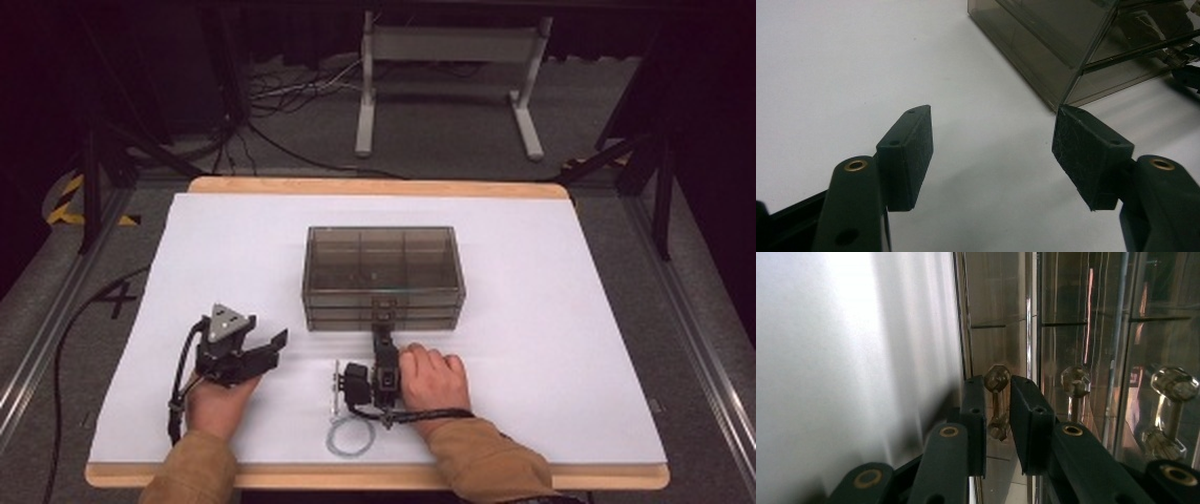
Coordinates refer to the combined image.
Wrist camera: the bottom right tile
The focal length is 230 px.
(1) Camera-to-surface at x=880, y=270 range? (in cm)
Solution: 6.0
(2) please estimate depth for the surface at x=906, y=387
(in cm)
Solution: 7.4
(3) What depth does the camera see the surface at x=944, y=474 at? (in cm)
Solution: 5.1
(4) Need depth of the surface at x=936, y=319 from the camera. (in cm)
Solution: 8.9
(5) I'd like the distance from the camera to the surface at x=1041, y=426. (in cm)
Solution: 7.2
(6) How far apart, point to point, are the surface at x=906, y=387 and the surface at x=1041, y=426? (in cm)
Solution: 4.5
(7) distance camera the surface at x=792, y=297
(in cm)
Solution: 4.1
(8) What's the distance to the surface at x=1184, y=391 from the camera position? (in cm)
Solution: 7.6
